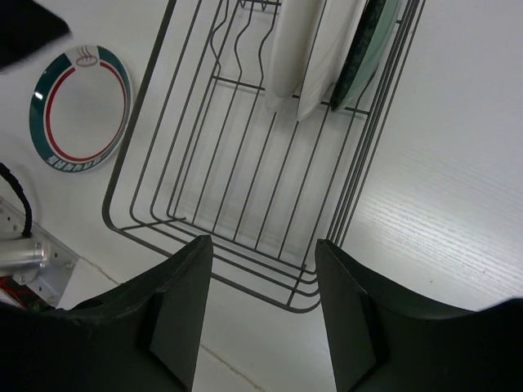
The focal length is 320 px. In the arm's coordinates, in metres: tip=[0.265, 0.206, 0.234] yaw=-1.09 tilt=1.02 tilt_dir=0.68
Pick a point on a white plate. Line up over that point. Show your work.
White plate: pixel (341, 14)
Going straight down, the gripper lands at: (326, 243)
Error right in the picture ≈ 0.038 m
Error up in the picture ≈ 0.163 m
Picture right, in the arm's axes = (cos(yaw), sin(yaw)) = (cos(-1.09), sin(-1.09)) = (0.462, -0.887)
Picture up, in the arm's axes = (-sin(yaw), cos(yaw)) = (0.887, 0.462)
Move = error right · picture right + error up · picture up = 0.038 · (0.462, -0.887) + 0.163 · (0.887, 0.462) = (0.162, 0.042) m
New position = tip + move = (0.265, 0.206) + (0.162, 0.042) = (0.427, 0.248) m
Distance to move = √(0.162² + 0.042²) = 0.167 m
Lined up to begin with (within 0.02 m)? 0.167 ≥ 0.02, so no
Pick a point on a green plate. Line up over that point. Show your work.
Green plate: pixel (380, 15)
Going straight down, the gripper lands at: (326, 243)
Error right in the picture ≈ 0.065 m
Error up in the picture ≈ 0.172 m
Picture right, in the arm's axes = (cos(yaw), sin(yaw)) = (cos(-1.09), sin(-1.09)) = (0.462, -0.887)
Picture up, in the arm's axes = (-sin(yaw), cos(yaw)) = (0.887, 0.462)
Move = error right · picture right + error up · picture up = 0.065 · (0.462, -0.887) + 0.172 · (0.887, 0.462) = (0.183, 0.022) m
New position = tip + move = (0.265, 0.206) + (0.183, 0.022) = (0.448, 0.228) m
Distance to move = √(0.183² + 0.022²) = 0.184 m
Lined up to begin with (within 0.02 m)? 0.184 ≥ 0.02, so no
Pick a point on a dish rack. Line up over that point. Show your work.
Dish rack: pixel (218, 167)
Going straight down, the gripper lands at: (326, 243)
Error right in the picture ≈ -0.138 m
Error up in the picture ≈ 0.101 m
Picture right, in the arm's axes = (cos(yaw), sin(yaw)) = (cos(-1.09), sin(-1.09)) = (0.462, -0.887)
Picture up, in the arm's axes = (-sin(yaw), cos(yaw)) = (0.887, 0.462)
Move = error right · picture right + error up · picture up = -0.138 · (0.462, -0.887) + 0.101 · (0.887, 0.462) = (0.026, 0.169) m
New position = tip + move = (0.265, 0.206) + (0.026, 0.169) = (0.291, 0.375) m
Distance to move = √(0.026² + 0.169²) = 0.171 m
Lined up to begin with (within 0.02 m)? 0.171 ≥ 0.02, so no
